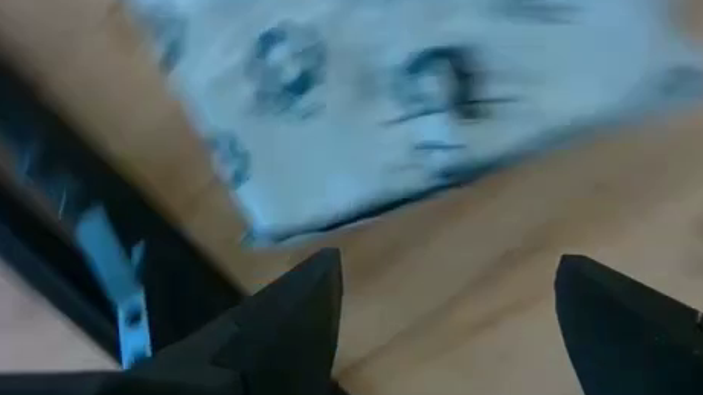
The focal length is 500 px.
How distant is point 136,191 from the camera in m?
0.27

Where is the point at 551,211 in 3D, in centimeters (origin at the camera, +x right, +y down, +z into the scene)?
(9.8, 0.7, 23.3)

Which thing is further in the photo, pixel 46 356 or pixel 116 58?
pixel 46 356

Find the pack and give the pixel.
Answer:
(417, 58)

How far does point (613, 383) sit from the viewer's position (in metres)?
0.08

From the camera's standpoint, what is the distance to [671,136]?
0.21 metres

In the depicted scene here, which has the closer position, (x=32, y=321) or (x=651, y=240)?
(x=651, y=240)

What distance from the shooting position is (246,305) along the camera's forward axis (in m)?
0.08

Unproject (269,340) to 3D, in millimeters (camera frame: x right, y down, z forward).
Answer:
(-11, 19, 68)

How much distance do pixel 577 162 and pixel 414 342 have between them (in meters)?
0.14

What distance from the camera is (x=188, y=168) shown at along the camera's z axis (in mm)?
254

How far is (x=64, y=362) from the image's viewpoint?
33.3 centimetres

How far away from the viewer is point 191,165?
25.3 cm

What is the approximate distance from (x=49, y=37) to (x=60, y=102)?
3.1cm

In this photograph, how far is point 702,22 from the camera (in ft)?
0.60

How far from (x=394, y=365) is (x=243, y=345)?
244mm

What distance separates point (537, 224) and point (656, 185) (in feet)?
0.19

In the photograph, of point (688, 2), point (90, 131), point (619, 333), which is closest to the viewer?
point (619, 333)
